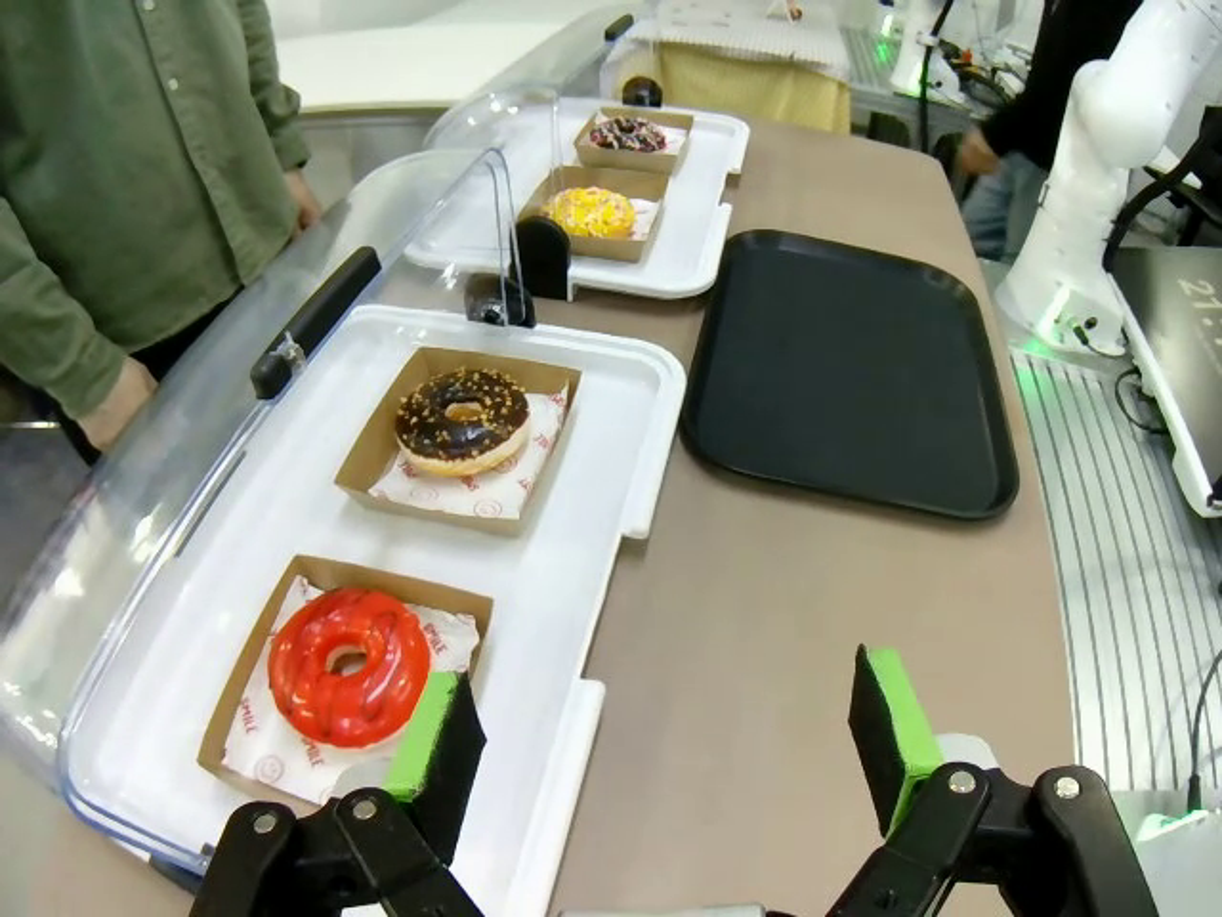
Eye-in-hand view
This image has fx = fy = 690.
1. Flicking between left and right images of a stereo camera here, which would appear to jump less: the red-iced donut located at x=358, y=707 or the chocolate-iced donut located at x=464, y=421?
the chocolate-iced donut
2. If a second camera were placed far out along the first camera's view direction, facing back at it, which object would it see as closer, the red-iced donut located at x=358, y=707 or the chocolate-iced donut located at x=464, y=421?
the chocolate-iced donut
